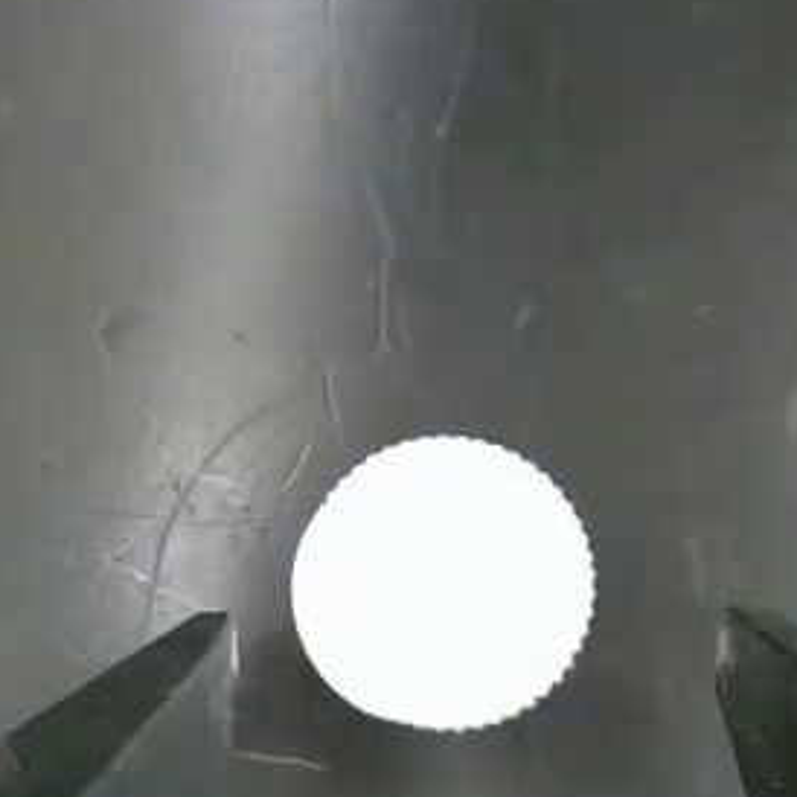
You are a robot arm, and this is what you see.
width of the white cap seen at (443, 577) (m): 0.034
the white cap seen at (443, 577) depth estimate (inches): 4.1
